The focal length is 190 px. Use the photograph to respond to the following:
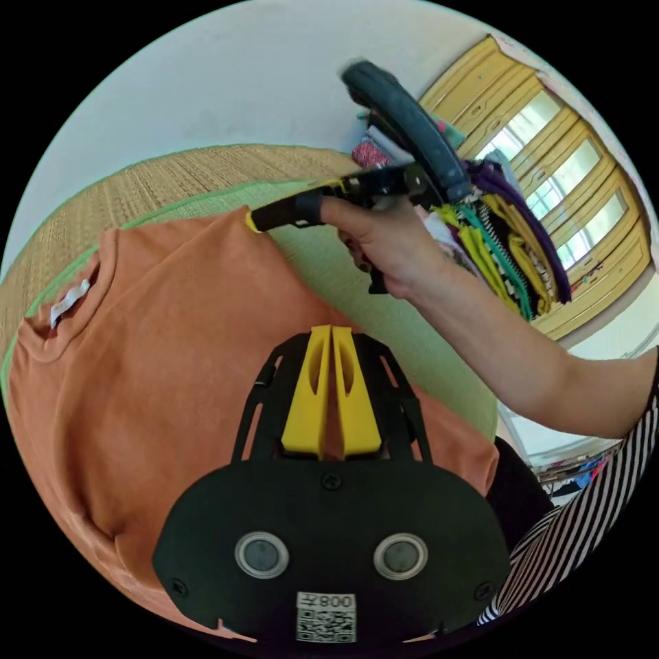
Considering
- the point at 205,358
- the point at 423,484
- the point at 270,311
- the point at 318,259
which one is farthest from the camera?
the point at 318,259

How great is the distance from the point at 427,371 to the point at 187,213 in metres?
0.522

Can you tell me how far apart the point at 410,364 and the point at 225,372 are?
28.7 cm

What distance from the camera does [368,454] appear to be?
62 mm

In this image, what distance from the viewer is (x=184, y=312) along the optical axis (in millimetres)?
177

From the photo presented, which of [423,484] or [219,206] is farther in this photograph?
[219,206]

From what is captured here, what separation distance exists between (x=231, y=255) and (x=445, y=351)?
454mm

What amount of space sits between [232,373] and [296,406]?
0.460ft

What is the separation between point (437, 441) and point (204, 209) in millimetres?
573

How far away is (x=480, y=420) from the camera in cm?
36.0

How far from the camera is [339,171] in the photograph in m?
0.615

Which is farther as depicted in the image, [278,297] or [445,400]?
[445,400]

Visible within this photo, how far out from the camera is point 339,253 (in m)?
0.359

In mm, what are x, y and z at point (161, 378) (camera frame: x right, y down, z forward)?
(-171, 43, 145)

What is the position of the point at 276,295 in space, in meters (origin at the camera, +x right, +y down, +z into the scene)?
(-0.069, -0.051, 0.233)

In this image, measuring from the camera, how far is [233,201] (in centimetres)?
29.2

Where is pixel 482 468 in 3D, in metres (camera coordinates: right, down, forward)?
(0.325, 0.284, 0.273)

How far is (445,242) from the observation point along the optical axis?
1.466 feet

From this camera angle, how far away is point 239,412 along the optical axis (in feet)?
0.567

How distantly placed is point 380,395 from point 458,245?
1.824 feet

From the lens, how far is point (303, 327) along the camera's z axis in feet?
0.769

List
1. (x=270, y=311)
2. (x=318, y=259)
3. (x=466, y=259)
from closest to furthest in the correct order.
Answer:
(x=270, y=311), (x=318, y=259), (x=466, y=259)

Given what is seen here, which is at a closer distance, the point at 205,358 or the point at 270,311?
the point at 205,358
